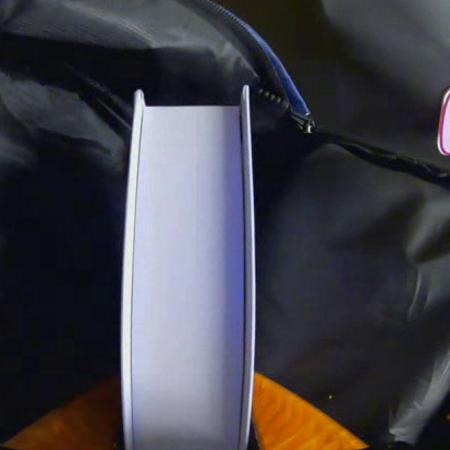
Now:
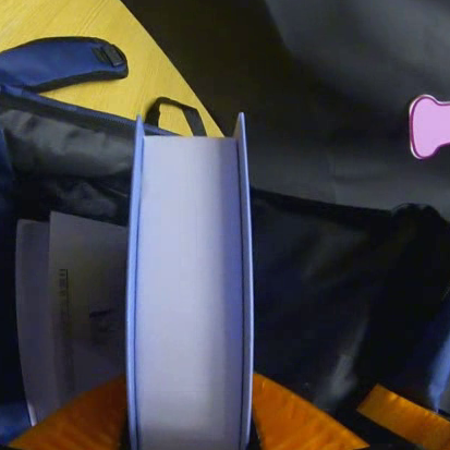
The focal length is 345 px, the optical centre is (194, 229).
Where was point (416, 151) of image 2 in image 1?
[442, 146]
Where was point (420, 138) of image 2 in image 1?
[448, 132]
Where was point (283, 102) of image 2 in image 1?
[310, 78]
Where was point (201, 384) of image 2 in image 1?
moved
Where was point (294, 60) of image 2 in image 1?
[331, 28]
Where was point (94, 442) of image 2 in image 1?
on the gripper
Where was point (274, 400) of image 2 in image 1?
on the gripper
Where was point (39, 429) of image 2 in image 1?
on the gripper
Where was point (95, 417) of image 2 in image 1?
on the gripper
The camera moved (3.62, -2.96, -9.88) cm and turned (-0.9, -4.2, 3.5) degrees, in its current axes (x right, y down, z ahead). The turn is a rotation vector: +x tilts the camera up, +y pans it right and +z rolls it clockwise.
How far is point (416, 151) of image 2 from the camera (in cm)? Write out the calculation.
In image 1: (442, 146)
Lens distortion: too large to triangulate
Depth ~ 54.6 cm
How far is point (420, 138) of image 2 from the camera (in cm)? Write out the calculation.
In image 1: (448, 132)
Lens distortion: too large to triangulate
Depth ~ 51.3 cm
